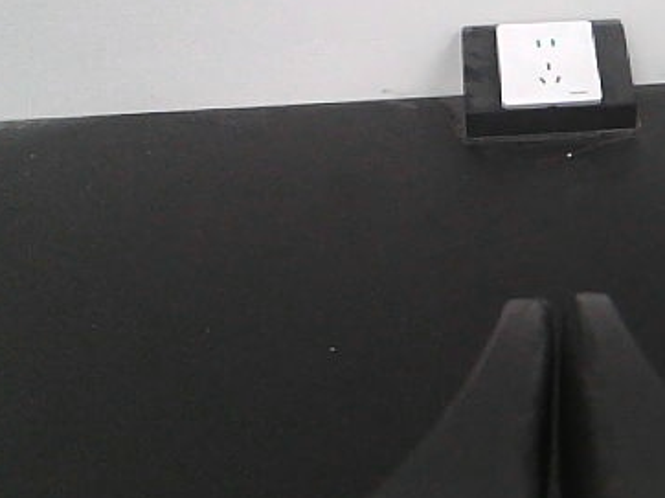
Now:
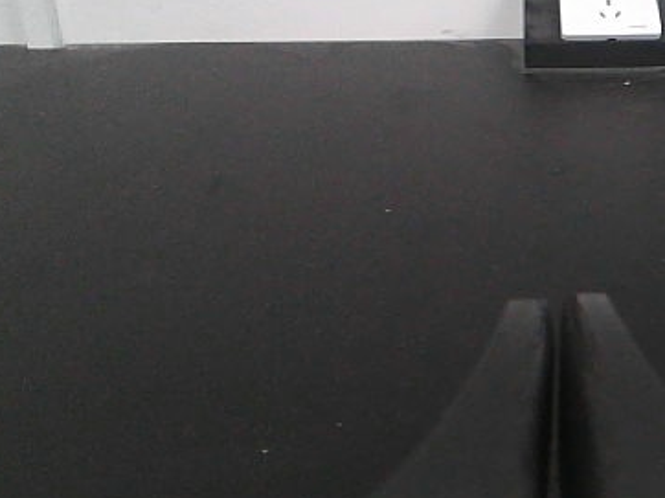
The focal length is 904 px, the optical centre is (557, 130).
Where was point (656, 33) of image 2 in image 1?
[597, 99]
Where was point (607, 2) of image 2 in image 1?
[547, 66]
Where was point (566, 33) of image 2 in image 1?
[507, 102]
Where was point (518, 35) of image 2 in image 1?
[460, 93]
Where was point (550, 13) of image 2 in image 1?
[489, 80]
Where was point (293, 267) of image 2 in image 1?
[238, 435]
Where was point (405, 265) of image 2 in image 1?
[351, 425]
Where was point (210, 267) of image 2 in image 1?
[154, 439]
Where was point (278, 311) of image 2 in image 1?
[225, 497]
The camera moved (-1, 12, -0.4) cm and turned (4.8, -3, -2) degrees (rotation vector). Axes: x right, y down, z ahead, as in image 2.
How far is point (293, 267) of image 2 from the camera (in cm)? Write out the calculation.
Same point in image 1: (238, 435)
Lens distortion: small
With the camera's turn undone = (238, 435) rotated by (-4.8, 3, 2) degrees = (269, 505)
Disparity in y = 505 - 267 = 238 px
Pixels from centre = 505 - 130 = 375 px
Depth = (focal length * move down - pixels from centre * move ahead) / disparity = (904 * 12 - 375 * (-0.4)) / 238 = (10848 - (-150)) / 238 = 10998 / 238 = 46.2 cm
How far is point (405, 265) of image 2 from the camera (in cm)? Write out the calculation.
Same point in image 1: (351, 425)
Lens distortion: small
With the camera's turn undone = (351, 425) rotated by (-4.8, 3, 2) degrees = (383, 501)
Disparity in y = 501 - 265 = 236 px
Pixels from centre = 501 - 130 = 371 px
Depth = (focal length * move down - pixels from centre * move ahead) / disparity = (904 * 12 - 371 * (-0.4)) / 236 = (10848 - (-148.4)) / 236 = 10996.4 / 236 = 46.6 cm
